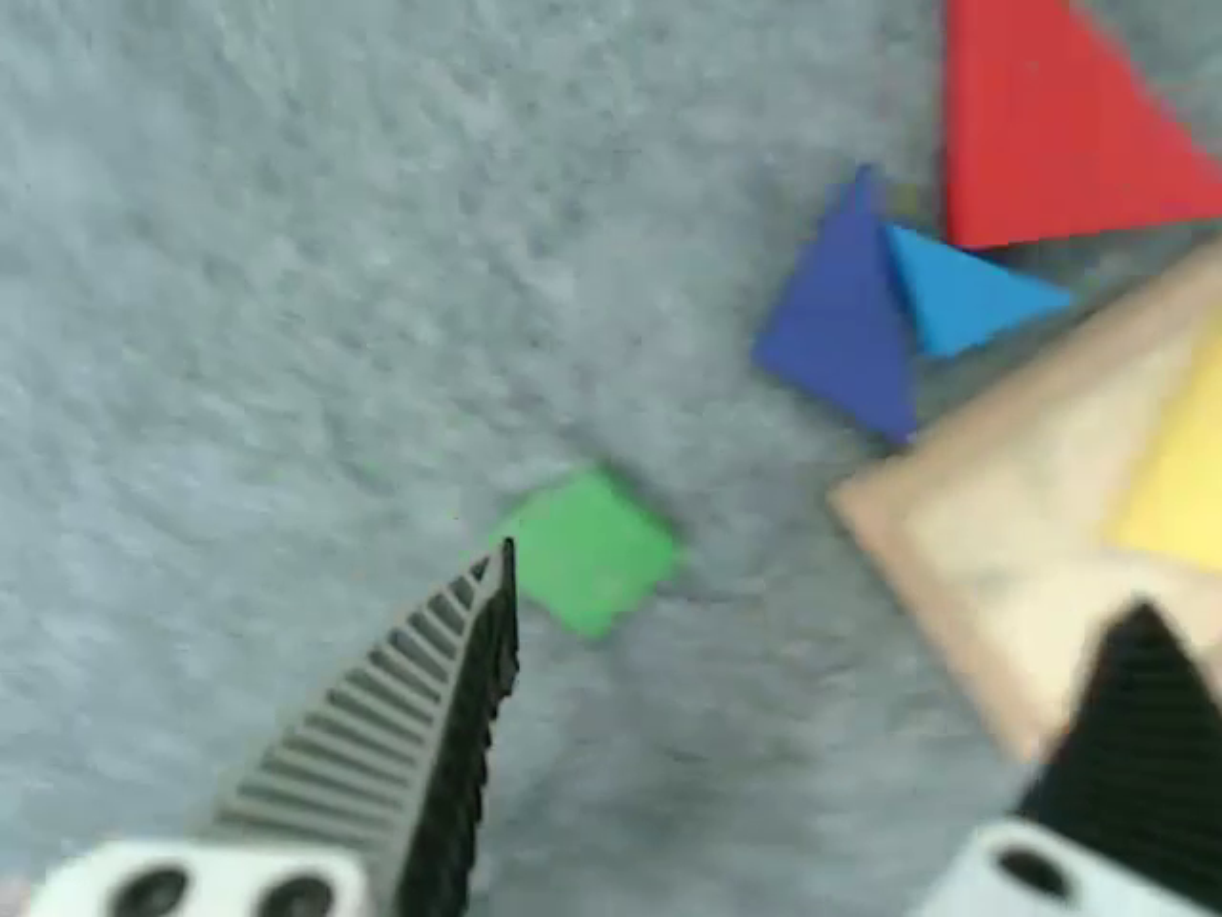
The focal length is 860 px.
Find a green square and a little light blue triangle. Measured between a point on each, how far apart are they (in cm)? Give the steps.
Green square: pixel (589, 551), depth ≈ 21.4 cm
Little light blue triangle: pixel (965, 295), depth ≈ 19.8 cm
Gap in the image plane ≈ 10.5 cm
Depth gap = 21.4 - 19.8 = 1.6 cm
Distance = sqrt(gap in the image plane^2 + depth gap^2) = sqrt(10.5^2 + 1.6^2) = 10.6 cm
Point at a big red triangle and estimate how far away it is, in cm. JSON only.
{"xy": [1051, 125], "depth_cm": 18.6}
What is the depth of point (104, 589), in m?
0.216
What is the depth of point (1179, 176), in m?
0.191
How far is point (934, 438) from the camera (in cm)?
21.9
